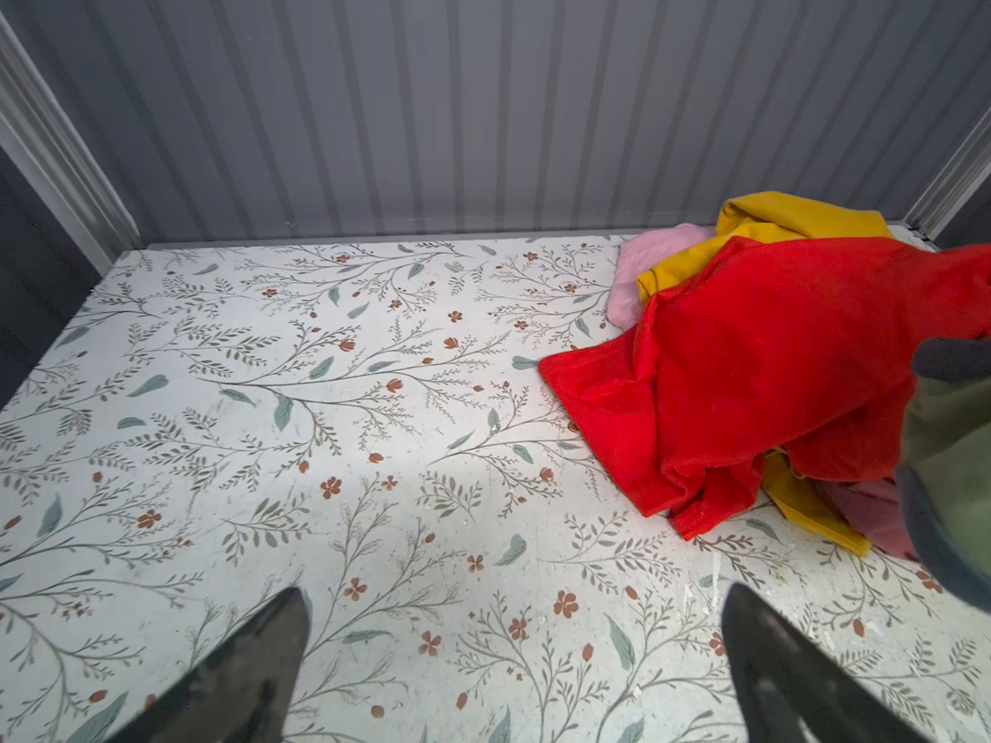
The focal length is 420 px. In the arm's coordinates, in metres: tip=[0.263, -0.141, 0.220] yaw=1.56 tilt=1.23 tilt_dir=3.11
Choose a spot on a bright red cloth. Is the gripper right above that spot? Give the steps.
Bright red cloth: pixel (767, 354)
Spot straight below the gripper: (492, 726)
Offset right in the image ≈ 0.192 m
Offset up in the image ≈ 0.186 m
Image right, in the arm's axes = (cos(yaw), sin(yaw)) = (cos(1.56), sin(1.56)) = (0.011, 1.000)
Image up, in the arm's axes = (-sin(yaw), cos(yaw)) = (-1.000, 0.011)
Move = offset right × image right + offset up × image up = 0.192 × (0.011, 1.000) + 0.186 × (-1.000, 0.011) = (-0.184, 0.194) m
Goal = tip + move = (0.263, -0.141) + (-0.184, 0.194) = (0.079, 0.053) m
Length of the move = √((-0.184)² + 0.194²) = 0.267 m
Lined up (within 0.02 m)? 0.267 ≥ 0.02, so no
